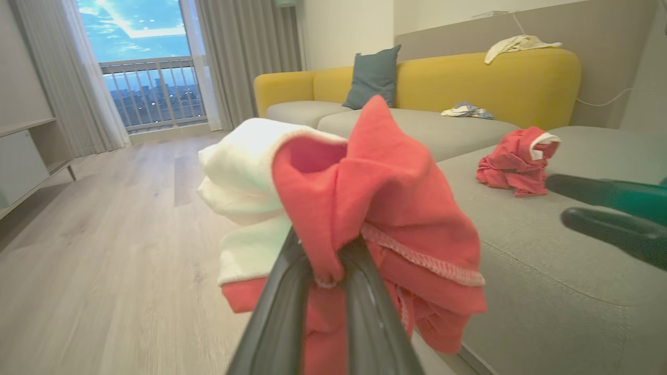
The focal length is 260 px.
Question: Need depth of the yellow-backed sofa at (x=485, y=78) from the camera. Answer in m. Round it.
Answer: 1.3

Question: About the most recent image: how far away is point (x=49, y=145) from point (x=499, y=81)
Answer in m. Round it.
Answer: 2.8

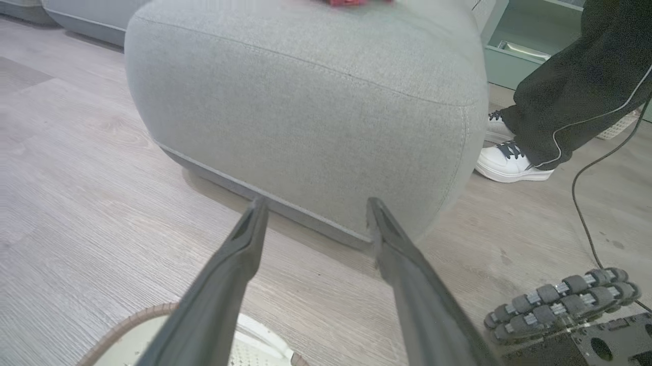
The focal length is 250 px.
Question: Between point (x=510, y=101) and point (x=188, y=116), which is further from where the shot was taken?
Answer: point (x=510, y=101)

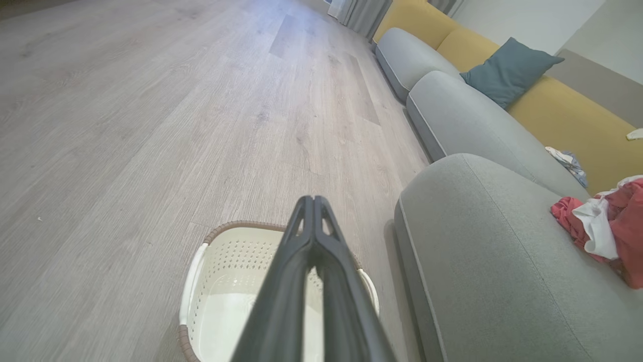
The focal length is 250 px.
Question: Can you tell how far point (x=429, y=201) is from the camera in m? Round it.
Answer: 0.6

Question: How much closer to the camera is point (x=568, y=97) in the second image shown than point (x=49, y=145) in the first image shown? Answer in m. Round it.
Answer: 1.1

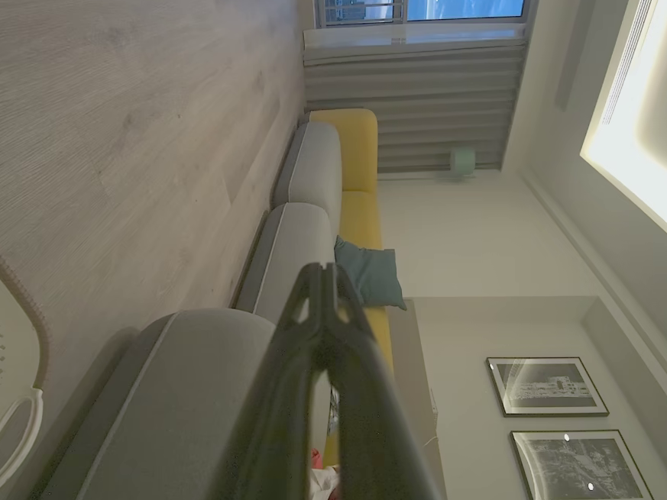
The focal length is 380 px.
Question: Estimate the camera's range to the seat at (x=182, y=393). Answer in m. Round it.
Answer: 0.6

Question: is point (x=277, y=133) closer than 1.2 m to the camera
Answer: no

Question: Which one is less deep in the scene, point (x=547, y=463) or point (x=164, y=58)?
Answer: point (x=164, y=58)

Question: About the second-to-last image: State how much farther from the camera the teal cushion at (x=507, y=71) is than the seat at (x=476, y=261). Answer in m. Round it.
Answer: 1.1

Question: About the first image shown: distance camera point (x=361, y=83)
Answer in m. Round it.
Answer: 2.0

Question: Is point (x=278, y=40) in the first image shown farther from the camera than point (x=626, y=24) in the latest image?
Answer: yes

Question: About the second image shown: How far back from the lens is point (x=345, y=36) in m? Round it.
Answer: 0.3

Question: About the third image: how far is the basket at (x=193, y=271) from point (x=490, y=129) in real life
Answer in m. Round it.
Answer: 1.2

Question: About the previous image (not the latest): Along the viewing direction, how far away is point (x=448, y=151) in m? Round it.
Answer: 1.2

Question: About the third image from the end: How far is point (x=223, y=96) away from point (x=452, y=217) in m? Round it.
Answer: 0.6

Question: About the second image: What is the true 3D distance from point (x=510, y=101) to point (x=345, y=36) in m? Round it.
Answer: 1.3

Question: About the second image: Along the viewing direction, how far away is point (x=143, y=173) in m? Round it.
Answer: 0.6

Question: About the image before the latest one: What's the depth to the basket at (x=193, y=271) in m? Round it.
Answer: 0.3

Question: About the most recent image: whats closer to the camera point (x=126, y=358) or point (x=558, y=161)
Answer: point (x=126, y=358)

